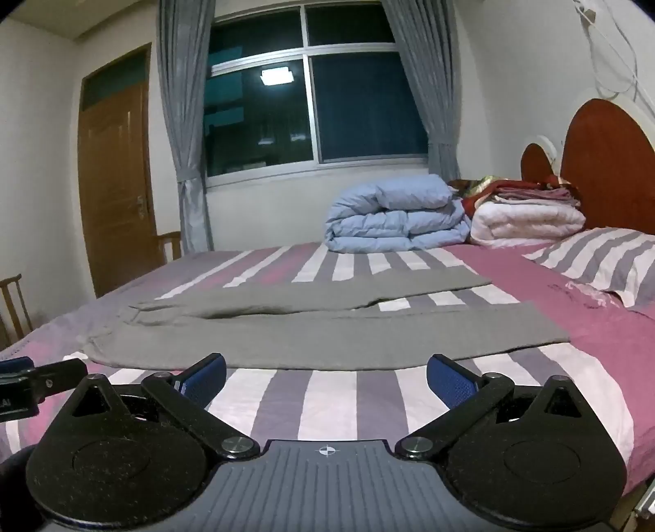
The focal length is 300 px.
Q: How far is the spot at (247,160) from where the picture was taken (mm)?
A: 1931 mm
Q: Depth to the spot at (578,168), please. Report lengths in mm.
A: 871 mm
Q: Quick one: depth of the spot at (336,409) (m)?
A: 0.287 m
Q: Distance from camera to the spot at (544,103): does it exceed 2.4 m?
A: no
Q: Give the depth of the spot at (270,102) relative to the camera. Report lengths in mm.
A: 1825 mm
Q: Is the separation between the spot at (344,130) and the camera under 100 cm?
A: no
